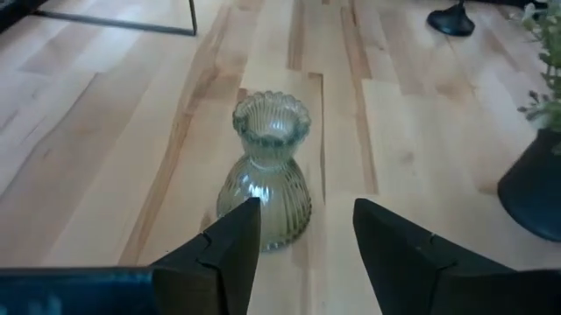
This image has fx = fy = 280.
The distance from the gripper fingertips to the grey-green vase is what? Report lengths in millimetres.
65 millimeters

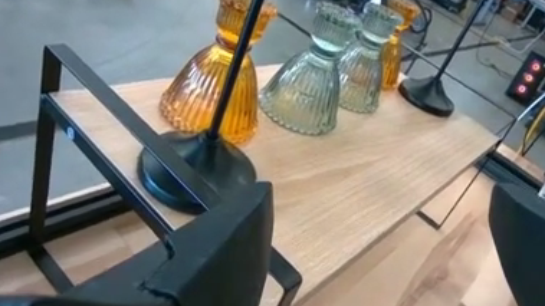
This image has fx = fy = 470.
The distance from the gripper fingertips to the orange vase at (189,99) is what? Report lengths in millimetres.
249 millimeters

